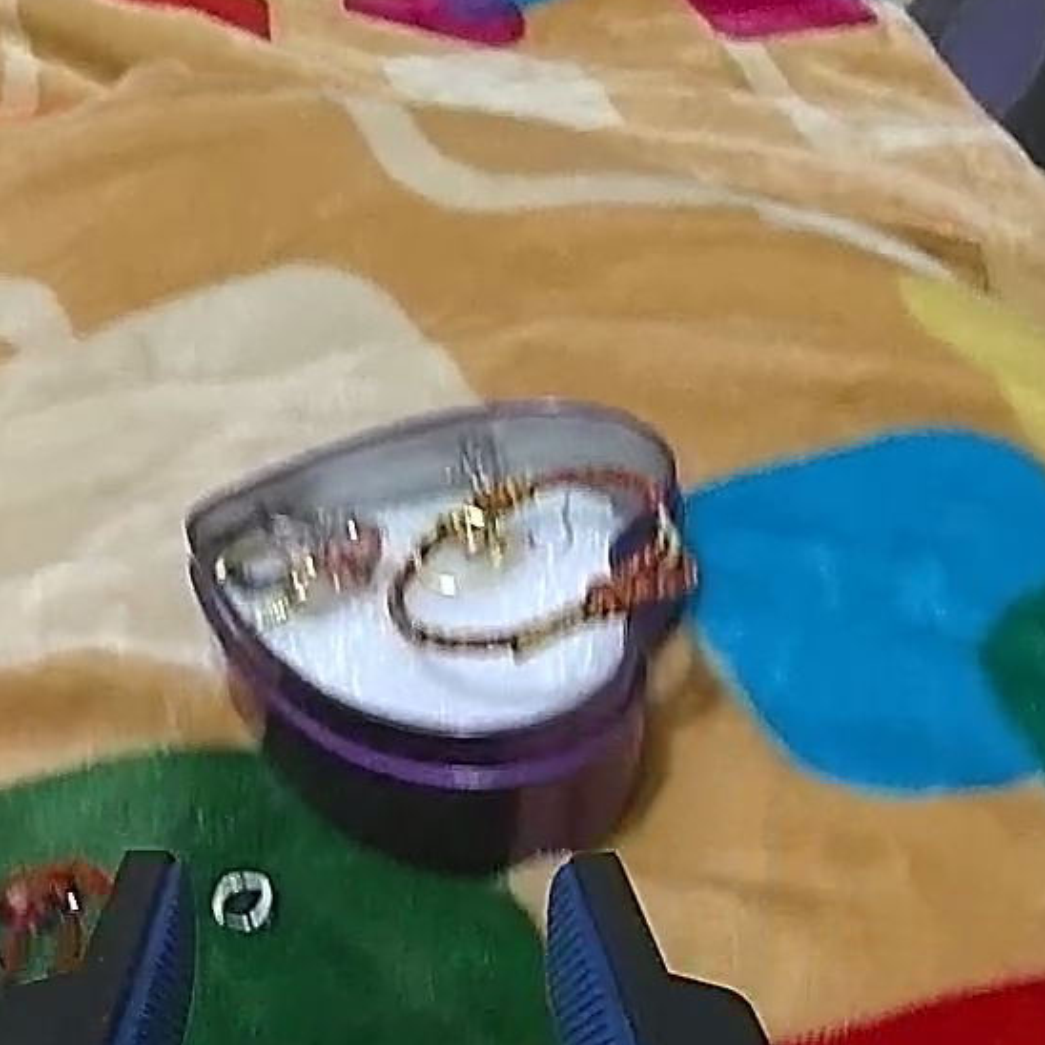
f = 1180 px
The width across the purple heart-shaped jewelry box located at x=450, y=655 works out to 8 cm.
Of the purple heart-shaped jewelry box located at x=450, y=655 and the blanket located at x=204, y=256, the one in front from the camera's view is the purple heart-shaped jewelry box.
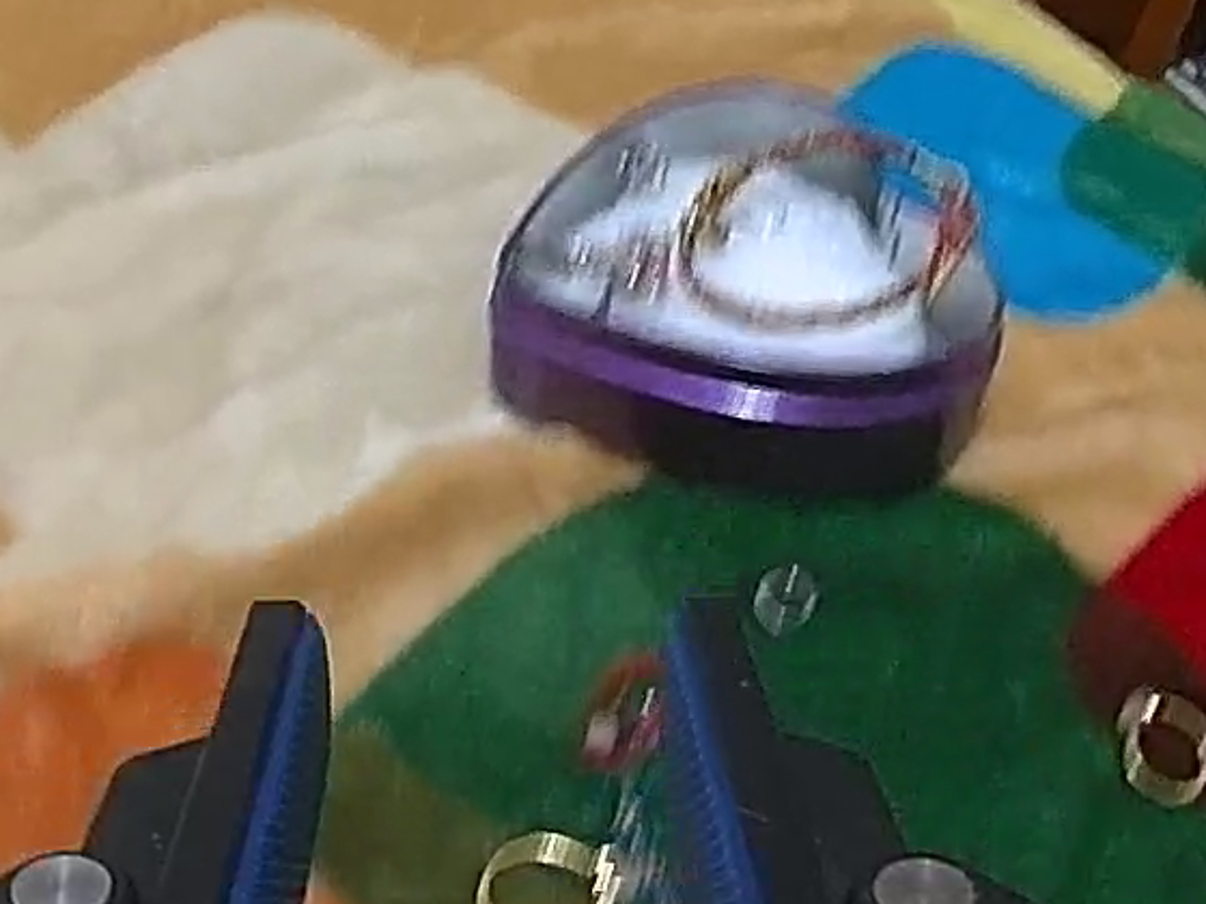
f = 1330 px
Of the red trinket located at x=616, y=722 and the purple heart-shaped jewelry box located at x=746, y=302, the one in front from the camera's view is the red trinket.
